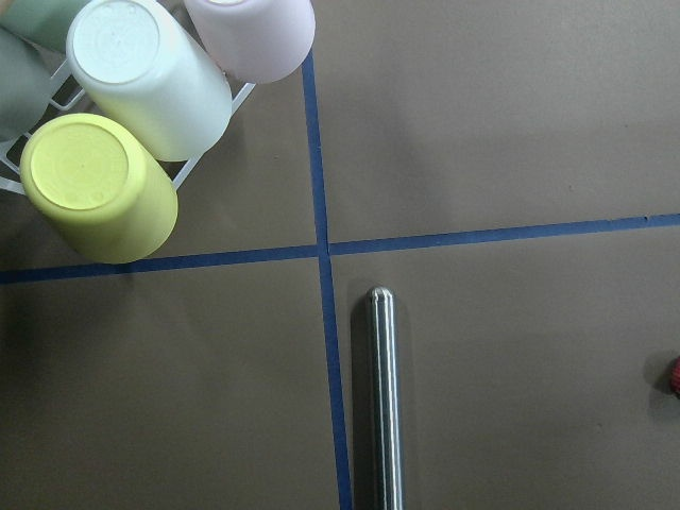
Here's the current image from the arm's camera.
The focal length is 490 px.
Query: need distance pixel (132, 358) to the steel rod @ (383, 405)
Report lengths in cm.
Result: ~19.9 cm
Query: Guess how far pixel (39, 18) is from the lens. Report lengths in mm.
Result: Roughly 296 mm from the viewpoint.
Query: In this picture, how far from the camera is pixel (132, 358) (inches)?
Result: Roughly 15.3 in from the viewpoint.
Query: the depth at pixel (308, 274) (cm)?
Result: It's 39.5 cm away.
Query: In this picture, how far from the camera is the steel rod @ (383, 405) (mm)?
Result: About 375 mm.
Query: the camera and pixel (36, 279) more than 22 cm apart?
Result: yes
